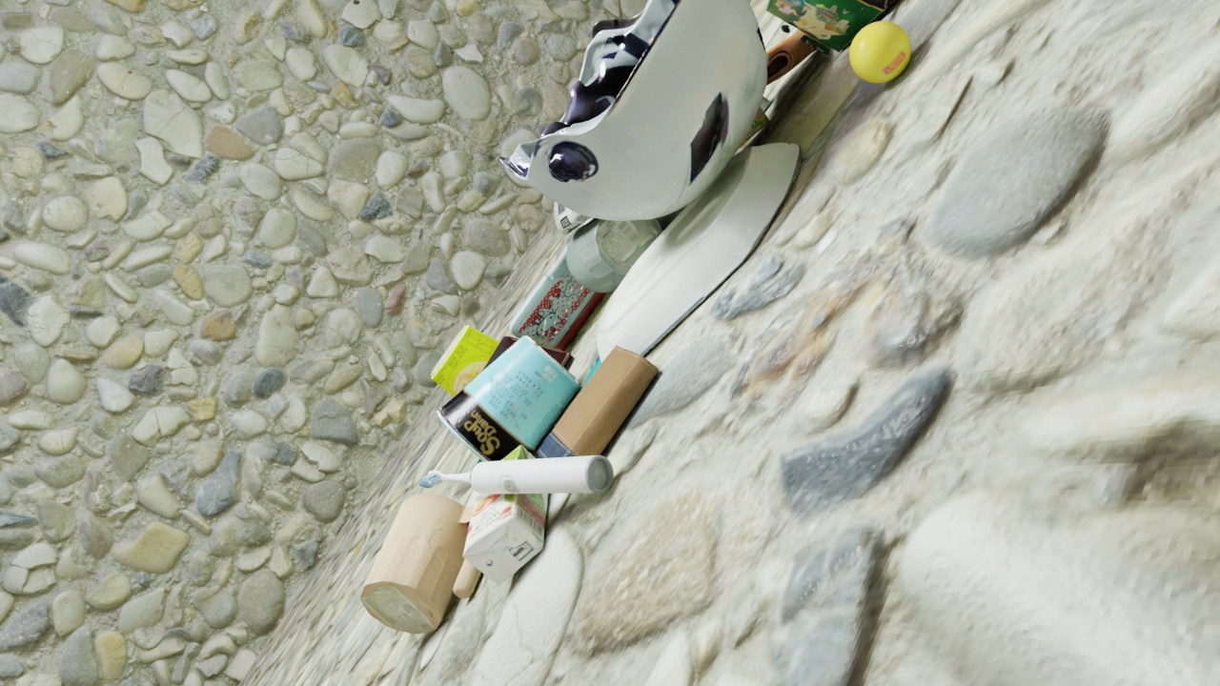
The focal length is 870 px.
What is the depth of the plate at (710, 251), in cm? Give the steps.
Endpoints: (798, 148), (598, 354)
Real span ≈ 25.0 cm
Span in pixels = √((798 - 598)² + (354 - 148)²) = 287 px
Distance = focal length · real span / span in pixels = 870 · 25.0 / 287 = 75.8 cm
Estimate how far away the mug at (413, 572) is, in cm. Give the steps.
Endpoints: (448, 498), (392, 629)
Real span ≈ 13.3 cm
Span in pixels = √((448 - 392)² + (629 - 498)²) = 142 px
Distance = focal length · real span / span in pixels = 870 · 13.3 / 142 = 81.5 cm
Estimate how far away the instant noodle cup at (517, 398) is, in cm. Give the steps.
Endpoints: (467, 447), (556, 359)
Real span ≈ 12.7 cm
Span in pixels = √((556 - 467)² + (447 - 359)²) = 125 px
Distance = focal length · real span / span in pixels = 870 · 12.7 / 125 = 88.4 cm
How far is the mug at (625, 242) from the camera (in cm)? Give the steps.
Endpoints: (679, 210), (609, 292)
Real span ≈ 12.0 cm
Span in pixels = √((679 - 609)² + (292 - 210)²) = 108 px
Distance = focal length · real span / span in pixels = 870 · 12.0 / 108 = 96.7 cm
